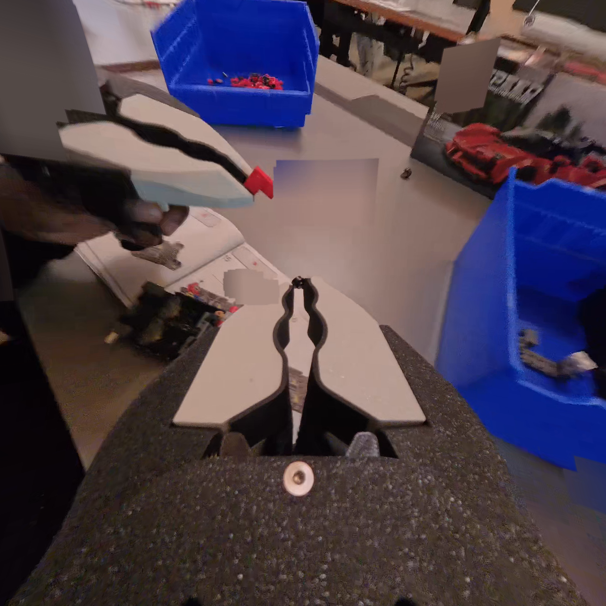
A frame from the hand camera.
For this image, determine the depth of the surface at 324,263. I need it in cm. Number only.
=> 27.9
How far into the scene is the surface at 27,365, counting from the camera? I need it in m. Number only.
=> 0.192
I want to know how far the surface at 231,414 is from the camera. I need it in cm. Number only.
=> 6.5
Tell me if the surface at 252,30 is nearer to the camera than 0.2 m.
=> No
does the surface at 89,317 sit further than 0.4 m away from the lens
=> No
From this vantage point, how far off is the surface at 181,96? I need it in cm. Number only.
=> 36.1
